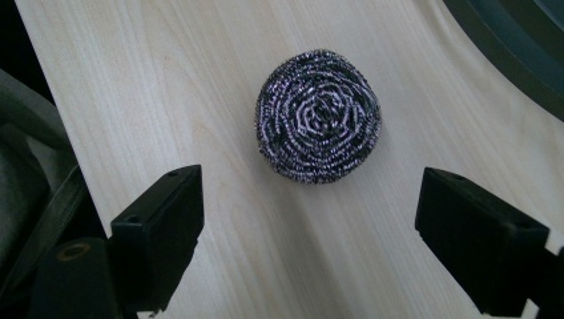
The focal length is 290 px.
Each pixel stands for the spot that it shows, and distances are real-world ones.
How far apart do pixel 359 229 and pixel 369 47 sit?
0.346 ft

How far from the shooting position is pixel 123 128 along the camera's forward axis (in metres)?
0.163

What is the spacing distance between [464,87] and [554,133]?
0.187ft

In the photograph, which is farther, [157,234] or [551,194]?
[551,194]

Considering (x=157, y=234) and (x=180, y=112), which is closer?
(x=157, y=234)

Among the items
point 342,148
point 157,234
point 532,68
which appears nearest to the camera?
point 157,234

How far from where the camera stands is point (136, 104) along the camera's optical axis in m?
0.164

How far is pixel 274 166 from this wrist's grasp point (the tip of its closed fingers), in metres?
0.028

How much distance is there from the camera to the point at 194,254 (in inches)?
6.20

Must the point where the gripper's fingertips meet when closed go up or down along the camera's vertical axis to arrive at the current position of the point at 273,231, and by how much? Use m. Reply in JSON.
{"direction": "down", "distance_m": 0.034}

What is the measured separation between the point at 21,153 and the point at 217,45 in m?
0.206

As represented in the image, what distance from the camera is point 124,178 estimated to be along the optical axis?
0.525 feet

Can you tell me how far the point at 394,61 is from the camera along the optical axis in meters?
0.169

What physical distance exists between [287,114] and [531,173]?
0.482ft

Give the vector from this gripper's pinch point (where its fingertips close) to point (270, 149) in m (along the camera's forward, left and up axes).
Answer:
(0.020, 0.014, 0.011)

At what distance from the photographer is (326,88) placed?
0.127 meters

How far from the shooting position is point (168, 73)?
0.166 meters

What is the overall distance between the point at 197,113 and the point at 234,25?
0.057 m

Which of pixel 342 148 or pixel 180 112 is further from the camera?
pixel 180 112

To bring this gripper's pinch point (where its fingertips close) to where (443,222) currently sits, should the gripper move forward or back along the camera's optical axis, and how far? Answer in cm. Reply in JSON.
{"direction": "back", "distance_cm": 3.1}

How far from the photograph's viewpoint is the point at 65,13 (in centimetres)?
16.9

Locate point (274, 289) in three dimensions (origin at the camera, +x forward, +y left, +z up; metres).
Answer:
(0.157, 0.004, -0.071)

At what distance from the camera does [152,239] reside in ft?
0.210

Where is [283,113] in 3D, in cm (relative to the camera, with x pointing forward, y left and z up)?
(12.8, -0.1, 2.0)

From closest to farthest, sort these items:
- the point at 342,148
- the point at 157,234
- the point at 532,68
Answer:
the point at 157,234, the point at 342,148, the point at 532,68

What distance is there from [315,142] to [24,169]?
25.4 centimetres

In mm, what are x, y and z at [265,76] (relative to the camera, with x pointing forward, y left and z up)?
(167, 9, 48)
